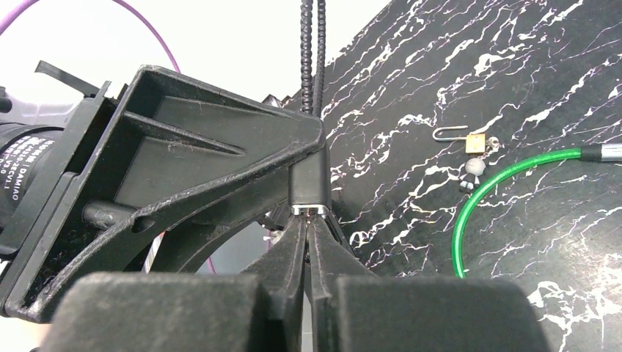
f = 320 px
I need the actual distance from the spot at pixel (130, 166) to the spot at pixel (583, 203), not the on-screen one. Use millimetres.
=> 491 millimetres.
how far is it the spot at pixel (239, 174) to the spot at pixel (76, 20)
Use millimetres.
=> 585 millimetres.
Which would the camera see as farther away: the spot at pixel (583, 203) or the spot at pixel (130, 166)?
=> The spot at pixel (583, 203).
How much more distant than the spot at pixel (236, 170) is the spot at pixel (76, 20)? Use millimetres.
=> 385 millimetres.
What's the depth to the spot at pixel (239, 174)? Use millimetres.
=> 125 millimetres.
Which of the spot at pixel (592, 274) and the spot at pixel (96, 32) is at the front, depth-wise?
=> The spot at pixel (592, 274).
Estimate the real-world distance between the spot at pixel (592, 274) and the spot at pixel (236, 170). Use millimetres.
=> 450 millimetres.
